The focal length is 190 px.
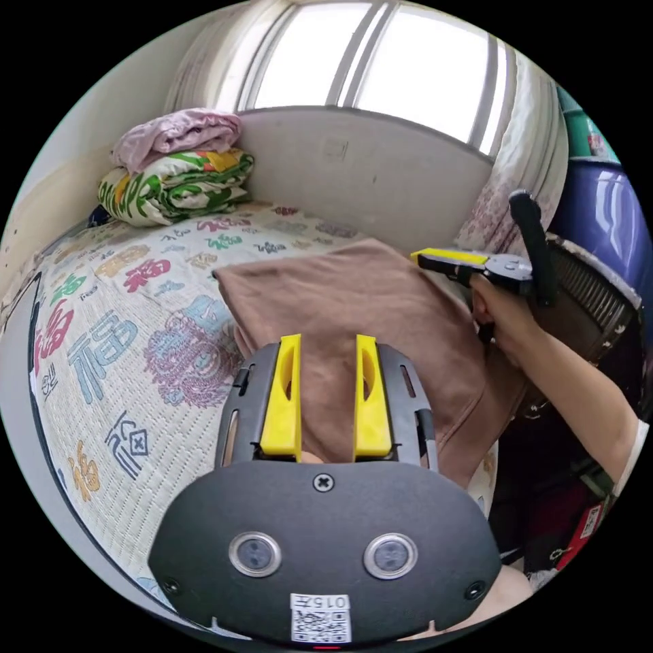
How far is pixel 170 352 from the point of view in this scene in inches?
7.53

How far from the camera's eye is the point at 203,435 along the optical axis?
145 mm

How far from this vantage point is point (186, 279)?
0.301 m

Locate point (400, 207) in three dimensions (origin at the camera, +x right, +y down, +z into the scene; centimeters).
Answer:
(26.8, -48.9, 61.7)

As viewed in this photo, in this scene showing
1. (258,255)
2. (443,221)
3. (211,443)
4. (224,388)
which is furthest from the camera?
(443,221)

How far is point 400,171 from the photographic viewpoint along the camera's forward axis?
20.81 inches

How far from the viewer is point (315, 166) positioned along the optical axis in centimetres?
62.9

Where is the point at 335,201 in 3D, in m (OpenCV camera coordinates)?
(0.017, -0.567, 0.705)

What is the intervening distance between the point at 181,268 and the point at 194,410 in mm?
332

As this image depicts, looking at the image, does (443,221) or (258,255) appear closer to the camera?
(258,255)

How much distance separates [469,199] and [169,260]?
0.942 m

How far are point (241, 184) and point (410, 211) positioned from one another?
0.872 meters

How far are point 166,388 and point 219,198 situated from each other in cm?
87.3

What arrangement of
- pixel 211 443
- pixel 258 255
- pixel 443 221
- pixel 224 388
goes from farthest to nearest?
pixel 443 221, pixel 258 255, pixel 224 388, pixel 211 443

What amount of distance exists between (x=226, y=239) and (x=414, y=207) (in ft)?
2.183

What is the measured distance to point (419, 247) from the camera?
0.680 m

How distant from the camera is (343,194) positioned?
0.674 metres

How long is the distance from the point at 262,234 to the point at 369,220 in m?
0.435

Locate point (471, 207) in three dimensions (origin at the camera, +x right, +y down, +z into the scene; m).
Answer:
(0.508, -0.459, 0.490)

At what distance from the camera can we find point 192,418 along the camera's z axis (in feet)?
0.496

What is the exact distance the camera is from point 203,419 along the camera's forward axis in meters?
0.155

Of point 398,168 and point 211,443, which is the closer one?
point 211,443

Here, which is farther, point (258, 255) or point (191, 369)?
point (258, 255)
